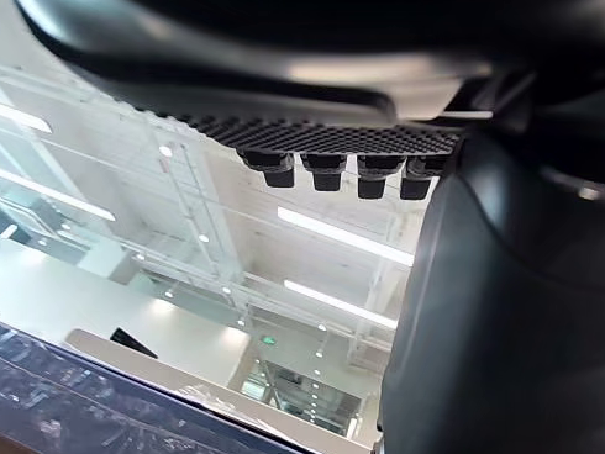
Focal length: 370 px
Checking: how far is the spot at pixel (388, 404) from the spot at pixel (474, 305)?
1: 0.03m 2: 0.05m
1: 0.03m
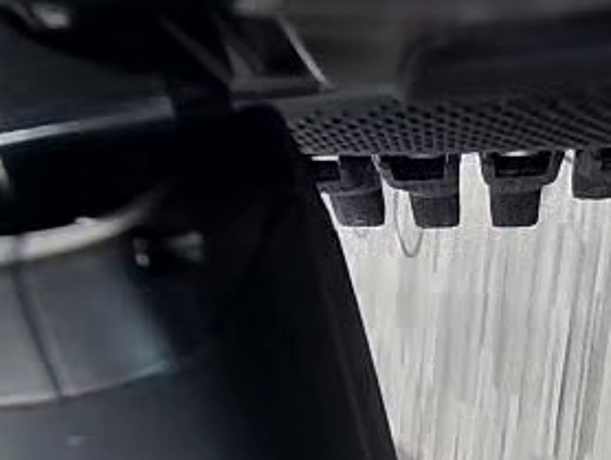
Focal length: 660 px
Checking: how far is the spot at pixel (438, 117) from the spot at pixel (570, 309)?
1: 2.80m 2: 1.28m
2: 1.28m
